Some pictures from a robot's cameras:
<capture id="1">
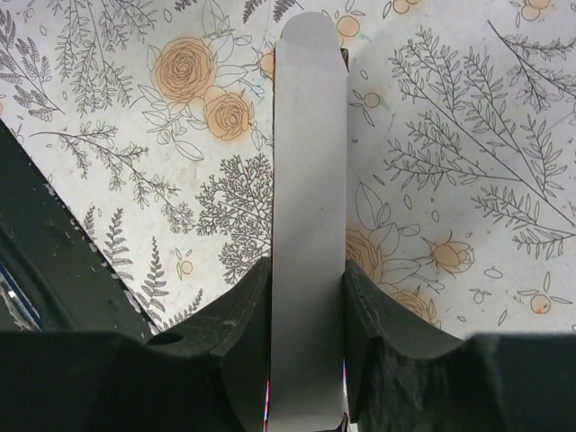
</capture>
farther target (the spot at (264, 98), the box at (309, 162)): spot at (264, 98)
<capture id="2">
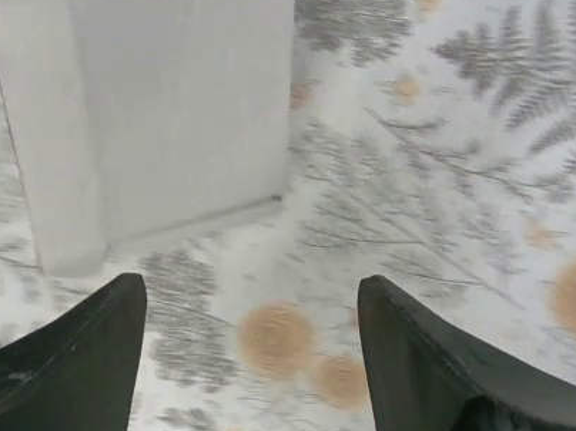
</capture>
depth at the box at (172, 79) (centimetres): 21
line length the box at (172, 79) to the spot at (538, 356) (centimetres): 24
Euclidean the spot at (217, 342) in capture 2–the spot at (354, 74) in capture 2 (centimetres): 18
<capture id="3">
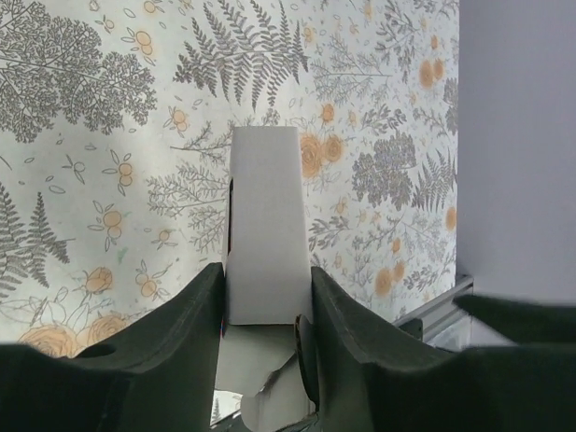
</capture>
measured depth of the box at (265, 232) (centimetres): 14
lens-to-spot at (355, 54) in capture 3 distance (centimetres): 47
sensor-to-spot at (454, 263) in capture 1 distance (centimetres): 19
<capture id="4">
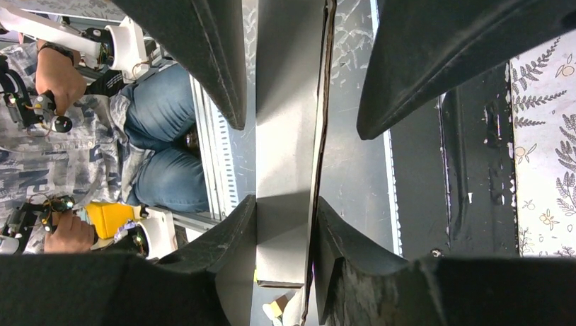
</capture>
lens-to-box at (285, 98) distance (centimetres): 11
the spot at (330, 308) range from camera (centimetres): 7
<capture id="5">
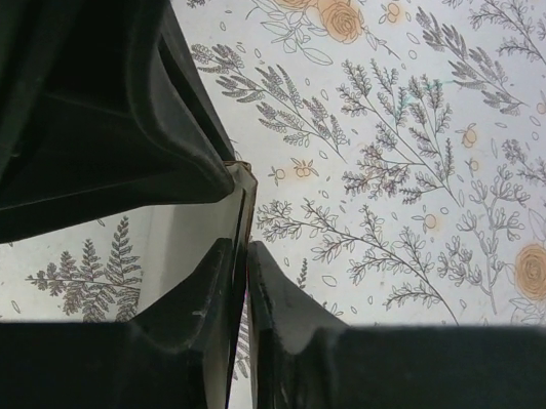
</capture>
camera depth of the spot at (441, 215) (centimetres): 30
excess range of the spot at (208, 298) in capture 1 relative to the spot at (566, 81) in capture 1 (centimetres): 5
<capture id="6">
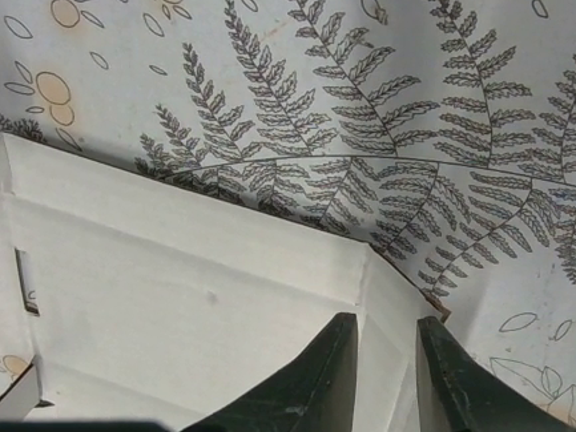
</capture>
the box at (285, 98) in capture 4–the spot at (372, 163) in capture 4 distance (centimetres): 30
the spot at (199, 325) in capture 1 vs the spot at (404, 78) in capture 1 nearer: spot at (199, 325) in capture 1
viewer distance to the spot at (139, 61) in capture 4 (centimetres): 79
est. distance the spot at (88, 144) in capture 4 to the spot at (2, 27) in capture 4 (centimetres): 42
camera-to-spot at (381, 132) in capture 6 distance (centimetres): 16
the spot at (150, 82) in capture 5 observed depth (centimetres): 6
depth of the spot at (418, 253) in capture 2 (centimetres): 35
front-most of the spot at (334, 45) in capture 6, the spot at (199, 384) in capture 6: spot at (334, 45) in capture 6
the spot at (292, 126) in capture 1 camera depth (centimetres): 12
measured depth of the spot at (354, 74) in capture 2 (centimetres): 37
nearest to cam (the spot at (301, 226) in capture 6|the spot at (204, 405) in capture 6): spot at (301, 226) in capture 6
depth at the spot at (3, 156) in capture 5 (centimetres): 6
